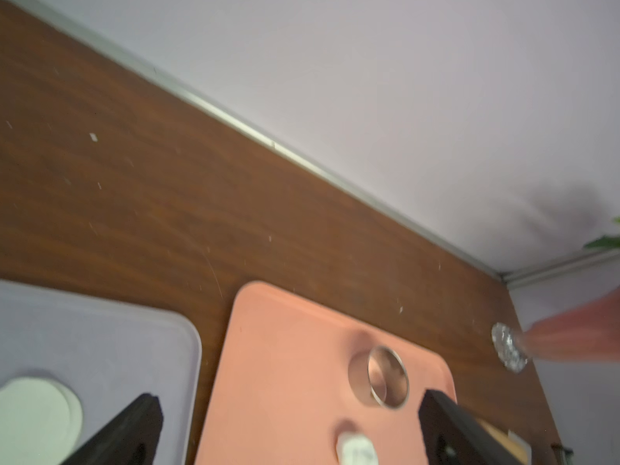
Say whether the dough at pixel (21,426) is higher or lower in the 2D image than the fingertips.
In the 2D image, the dough at pixel (21,426) appears lower than the fingertips.
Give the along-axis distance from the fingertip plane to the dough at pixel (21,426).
0.051 metres forward.
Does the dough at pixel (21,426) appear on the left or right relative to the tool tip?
Left, no doubt.
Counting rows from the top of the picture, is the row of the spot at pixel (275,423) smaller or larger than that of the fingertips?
The row number is larger for the spot at pixel (275,423).
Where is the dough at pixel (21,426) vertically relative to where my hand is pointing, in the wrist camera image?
Around 0.110 metres down, I think.
